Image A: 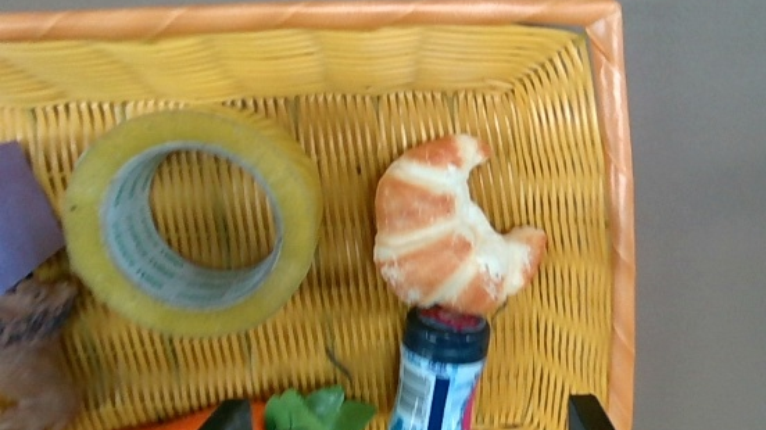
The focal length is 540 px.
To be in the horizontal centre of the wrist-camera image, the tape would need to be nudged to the right.
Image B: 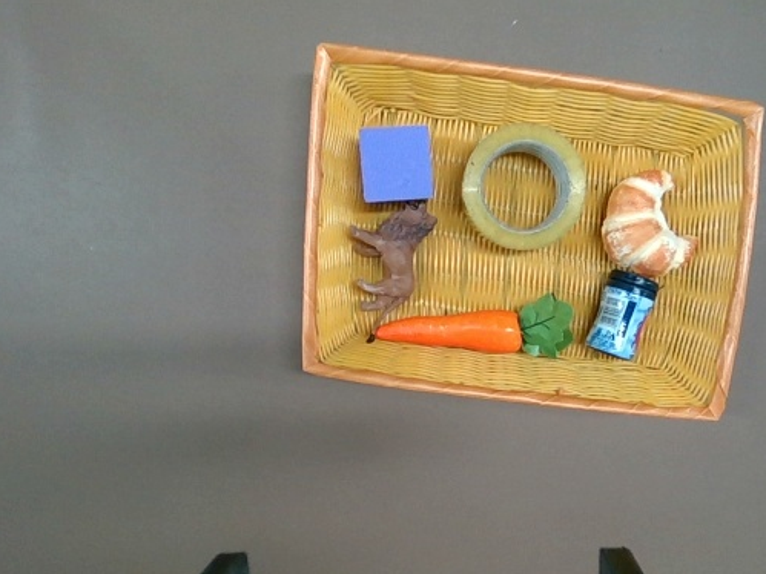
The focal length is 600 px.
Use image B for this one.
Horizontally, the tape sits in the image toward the right.
